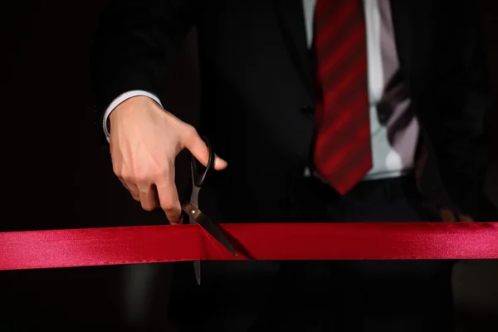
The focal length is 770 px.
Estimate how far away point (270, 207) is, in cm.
115.9
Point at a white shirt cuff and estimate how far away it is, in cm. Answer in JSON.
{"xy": [120, 101], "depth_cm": 95.2}
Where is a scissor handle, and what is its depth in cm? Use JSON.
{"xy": [198, 165], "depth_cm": 93.9}
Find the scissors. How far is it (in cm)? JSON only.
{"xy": [195, 208], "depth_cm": 91.3}
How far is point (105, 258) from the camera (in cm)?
89.2
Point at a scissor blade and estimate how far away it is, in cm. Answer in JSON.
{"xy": [207, 225], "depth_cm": 88.3}
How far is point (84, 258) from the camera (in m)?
0.892
